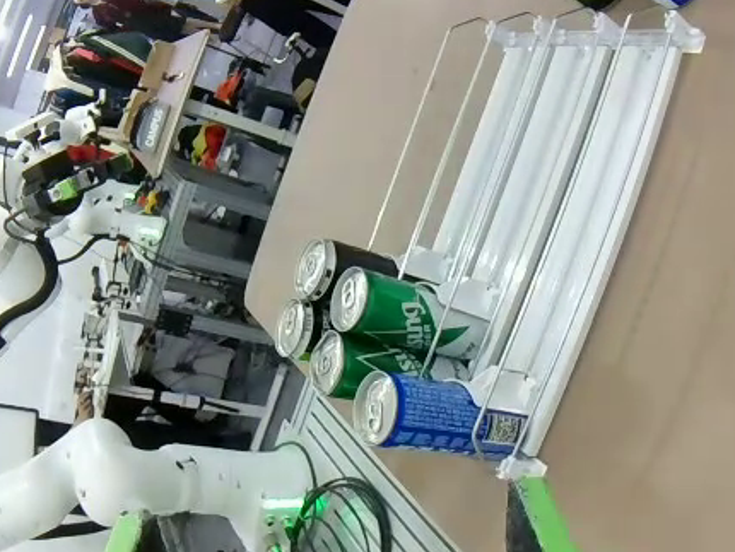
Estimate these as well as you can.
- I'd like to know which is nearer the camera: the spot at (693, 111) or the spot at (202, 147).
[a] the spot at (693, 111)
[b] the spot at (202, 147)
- [a] the spot at (693, 111)
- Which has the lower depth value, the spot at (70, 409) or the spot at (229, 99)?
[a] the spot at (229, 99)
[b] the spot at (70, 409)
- [b] the spot at (70, 409)
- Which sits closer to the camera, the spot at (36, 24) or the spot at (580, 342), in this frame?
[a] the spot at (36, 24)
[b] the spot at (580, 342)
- [b] the spot at (580, 342)
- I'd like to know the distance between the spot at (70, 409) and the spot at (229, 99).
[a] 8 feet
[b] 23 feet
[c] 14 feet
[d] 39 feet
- [a] 8 feet
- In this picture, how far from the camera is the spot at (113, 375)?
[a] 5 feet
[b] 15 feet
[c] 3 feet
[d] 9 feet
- [d] 9 feet
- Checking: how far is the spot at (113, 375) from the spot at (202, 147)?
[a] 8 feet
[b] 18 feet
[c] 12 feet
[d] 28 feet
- [a] 8 feet
